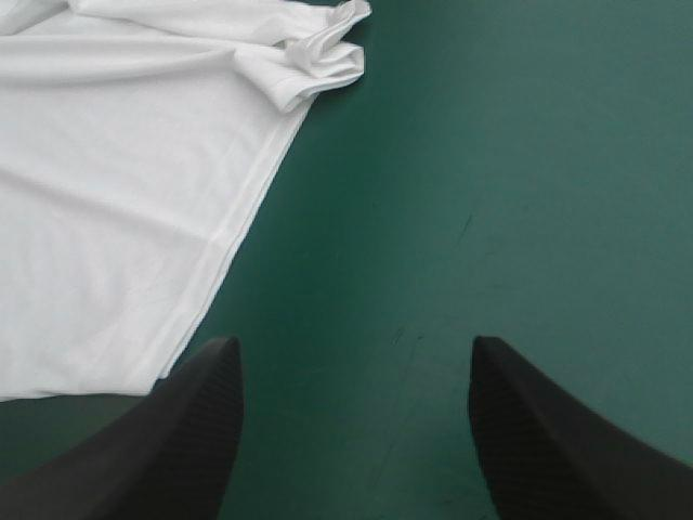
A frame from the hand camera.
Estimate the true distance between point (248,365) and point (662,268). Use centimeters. The distance is about 25.9 centimeters.
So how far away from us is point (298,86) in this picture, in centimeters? It's 39.7 centimeters away.
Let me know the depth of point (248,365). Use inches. That's 13.6 inches.
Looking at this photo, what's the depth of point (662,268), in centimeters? The camera is 31.8 centimeters from point (662,268).
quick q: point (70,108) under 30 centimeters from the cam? no
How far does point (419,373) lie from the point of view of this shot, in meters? I'd say 0.324 meters.
